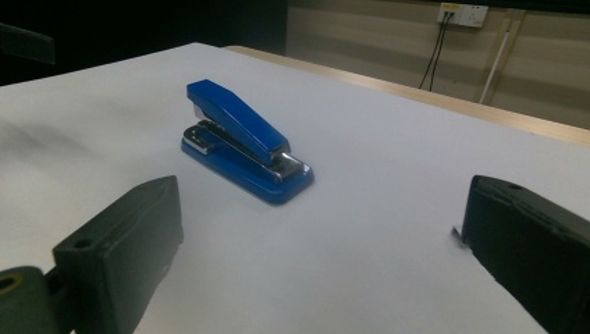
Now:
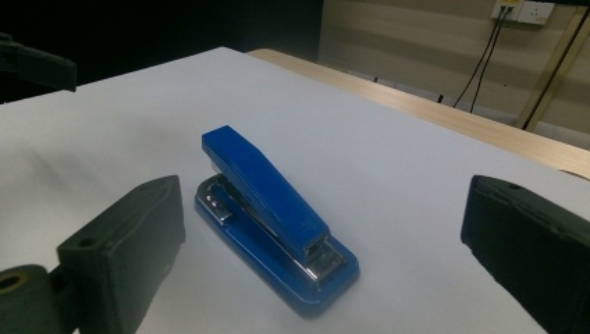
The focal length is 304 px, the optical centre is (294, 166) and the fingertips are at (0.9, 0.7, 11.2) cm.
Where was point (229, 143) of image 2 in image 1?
[210, 89]
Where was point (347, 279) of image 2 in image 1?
[304, 179]
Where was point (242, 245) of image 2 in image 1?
[223, 165]
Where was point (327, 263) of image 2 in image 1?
[289, 168]
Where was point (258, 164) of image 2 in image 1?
[233, 100]
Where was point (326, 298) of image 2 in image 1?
[287, 190]
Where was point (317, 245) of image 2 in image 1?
[281, 159]
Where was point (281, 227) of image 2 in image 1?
[252, 139]
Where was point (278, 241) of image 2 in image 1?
[251, 158]
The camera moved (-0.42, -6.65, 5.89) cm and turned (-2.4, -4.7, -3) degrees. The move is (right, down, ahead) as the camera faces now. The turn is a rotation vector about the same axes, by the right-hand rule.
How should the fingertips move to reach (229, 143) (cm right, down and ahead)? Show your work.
In image 1: (210, 89)
Lens distortion: small
Corrected for the turn = (210, 89) rotated by (2.4, 4.7, 3) degrees = (240, 73)
Parallax in y = 73 - 143 = -70 px
Pixels from centre = 73 - 166 = -93 px
Depth = (focal length * move down - pixels from centre * move ahead) / parallax = (304 * (-6.65) - (-93) * 5.89) / (-70) = (-2021.6 - (-547.77)) / (-70) = -1473.83 / (-70) = 21.1 cm
Right of the camera = (x - centre x) * depth / focal length = (229 - 294) * 21.1 / 304 = -4.5 cm
Down from the camera = (y - centre y) * depth / focal length = (143 - 166) * 21.1 / 304 = -1.6 cm
From the fingertips = (right, down, depth) - fingertips = (-4.5, -1.6, 21.1) - (0.9, 0.7, 11.2) = (-5.4, -2.3, 9.9) cm
Between the fingers? no
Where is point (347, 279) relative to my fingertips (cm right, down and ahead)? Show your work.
In image 1: (304, 179)
Lens distortion: small
Corrected for the turn = (304, 179) rotated by (2.4, 4.7, 3) degrees = (329, 167)
Parallax in y = 167 - 279 = -112 px
Pixels from centre = 167 - 166 = 1 px
Depth = (focal length * move down - pixels from centre * move ahead) / parallax = (304 * (-6.65) - 1 * 5.89) / (-112) = (-2021.6 - 5.89) / (-112) = -2027.49 / (-112) = 18.1 cm
Right of the camera = (x - centre x) * depth / focal length = (347 - 294) * 18.1 / 304 = 3.2 cm
Down from the camera = (y - centre y) * depth / focal length = (279 - 166) * 18.1 / 304 = 6.7 cm
From the fingertips = (right, down, depth) - fingertips = (3.2, 6.7, 18.1) - (0.9, 0.7, 11.2) = (2.3, 6.0, 6.9) cm
Between the fingers? no
